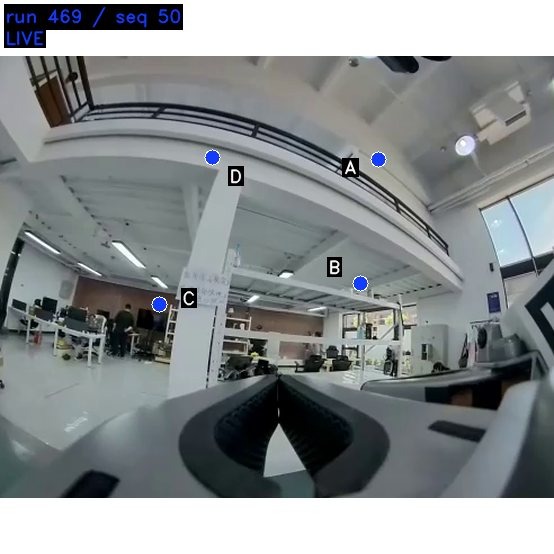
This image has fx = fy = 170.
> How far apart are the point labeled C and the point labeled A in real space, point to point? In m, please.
6.9
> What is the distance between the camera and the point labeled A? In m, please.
3.1
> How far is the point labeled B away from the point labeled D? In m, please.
4.0
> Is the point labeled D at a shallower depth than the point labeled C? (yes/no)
Yes.
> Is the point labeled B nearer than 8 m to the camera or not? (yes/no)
Yes.
